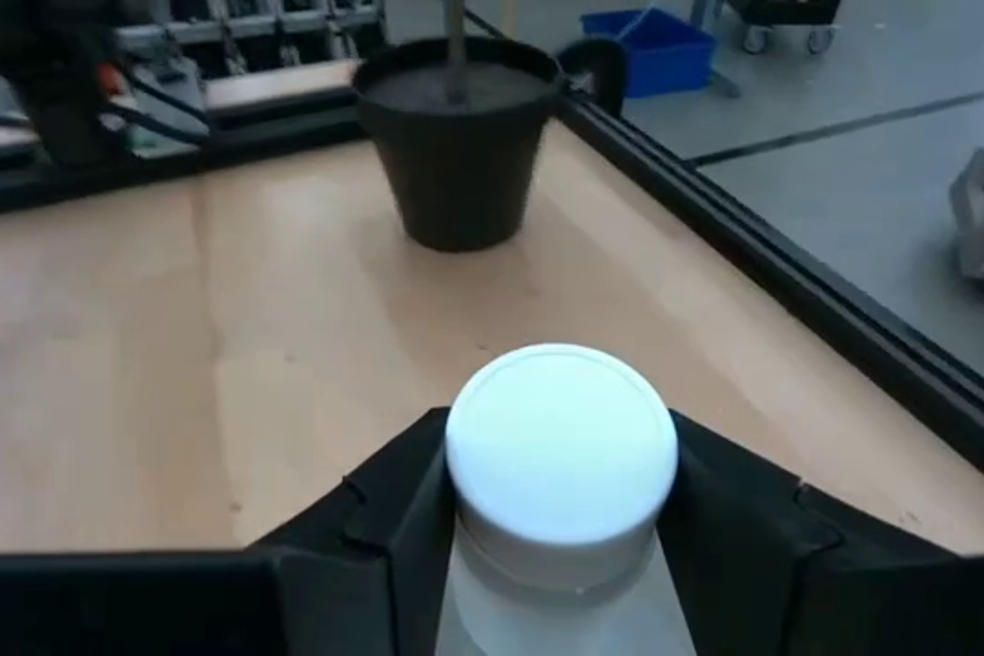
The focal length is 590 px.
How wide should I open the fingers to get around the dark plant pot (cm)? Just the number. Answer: 9
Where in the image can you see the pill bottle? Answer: (562, 452)
